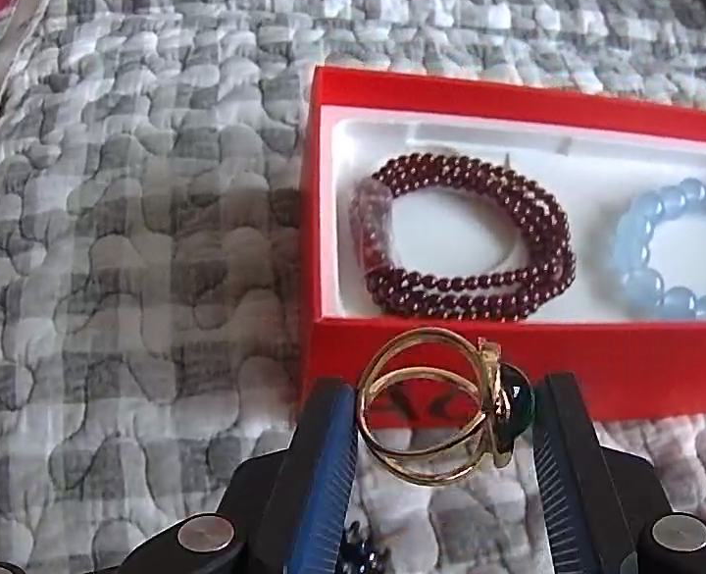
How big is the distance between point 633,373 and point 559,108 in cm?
9.3

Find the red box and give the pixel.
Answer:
[588, 363]

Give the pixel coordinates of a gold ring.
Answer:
(441, 407)

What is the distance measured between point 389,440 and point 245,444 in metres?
0.042

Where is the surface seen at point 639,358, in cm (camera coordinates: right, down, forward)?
(7.8, 2.1, 18.7)

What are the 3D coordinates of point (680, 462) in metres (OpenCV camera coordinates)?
(0.105, 0.060, 0.215)

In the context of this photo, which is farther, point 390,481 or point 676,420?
point 676,420

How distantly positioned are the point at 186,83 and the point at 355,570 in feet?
0.677

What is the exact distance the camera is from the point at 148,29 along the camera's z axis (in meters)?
0.314

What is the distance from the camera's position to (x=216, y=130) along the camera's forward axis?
27.3cm

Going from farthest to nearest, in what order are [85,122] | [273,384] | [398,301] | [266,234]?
[85,122]
[266,234]
[273,384]
[398,301]

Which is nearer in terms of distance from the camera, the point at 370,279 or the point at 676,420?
the point at 370,279

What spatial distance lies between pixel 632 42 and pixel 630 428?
0.274m

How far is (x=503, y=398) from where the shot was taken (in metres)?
0.120

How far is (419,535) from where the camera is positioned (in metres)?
0.194

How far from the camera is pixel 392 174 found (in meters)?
0.214

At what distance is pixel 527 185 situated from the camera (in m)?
0.223

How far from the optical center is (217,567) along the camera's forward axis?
0.080 m

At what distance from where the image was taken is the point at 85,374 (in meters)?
0.207
